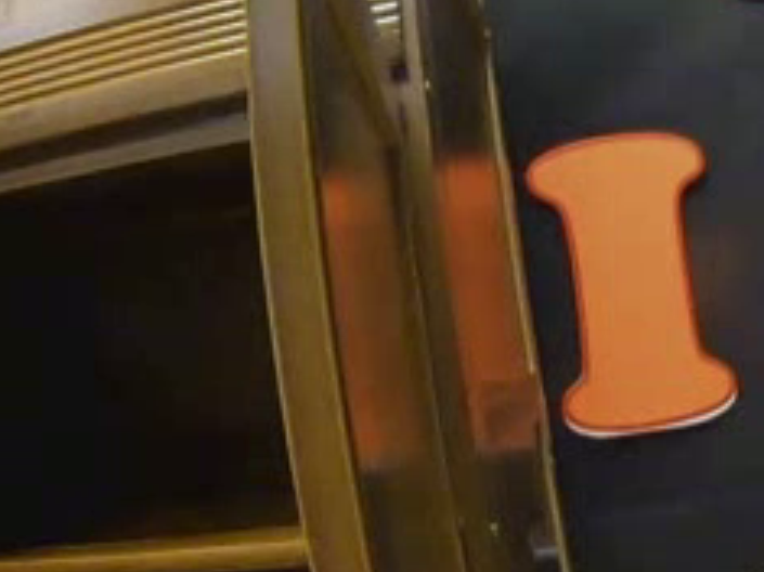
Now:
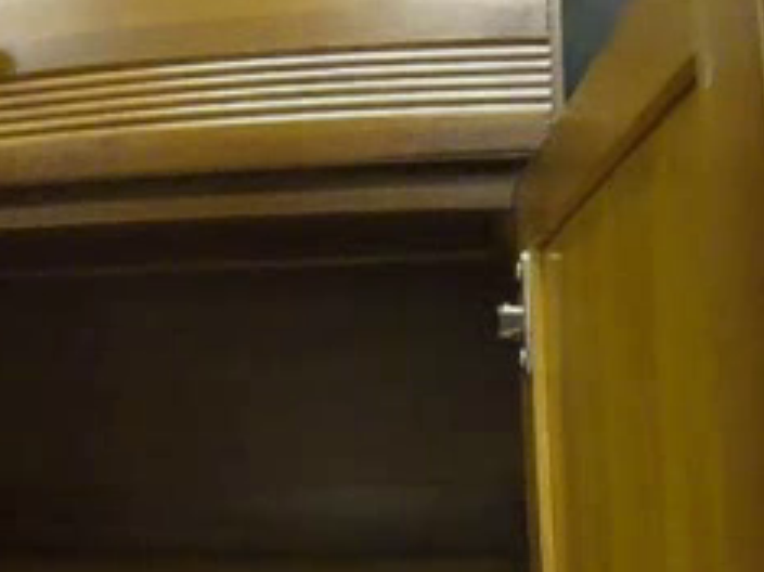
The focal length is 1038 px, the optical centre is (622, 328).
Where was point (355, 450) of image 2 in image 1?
hidden
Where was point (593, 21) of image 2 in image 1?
out of view
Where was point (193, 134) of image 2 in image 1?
[98, 95]
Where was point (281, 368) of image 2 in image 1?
hidden
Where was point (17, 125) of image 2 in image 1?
out of view
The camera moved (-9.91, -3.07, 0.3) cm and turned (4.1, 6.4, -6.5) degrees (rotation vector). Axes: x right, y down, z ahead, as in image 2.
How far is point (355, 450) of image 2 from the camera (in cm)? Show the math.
Match in image 1: hidden, so can't triangulate
Depth by eye ≈ 76.0 cm
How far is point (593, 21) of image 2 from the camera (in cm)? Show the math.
Match in image 1: out of view, so can't triangulate
Depth by eye ≈ 100.1 cm
